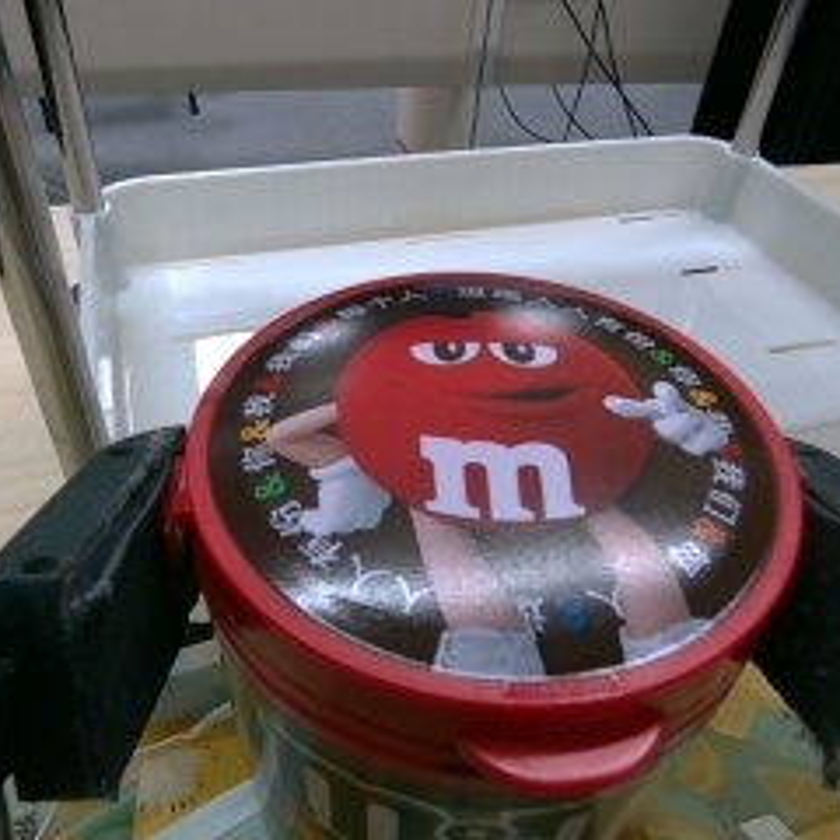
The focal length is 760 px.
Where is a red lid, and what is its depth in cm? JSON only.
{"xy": [491, 474], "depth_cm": 7.5}
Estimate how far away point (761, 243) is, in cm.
37.7
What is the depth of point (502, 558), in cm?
6.7
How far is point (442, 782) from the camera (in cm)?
6.4
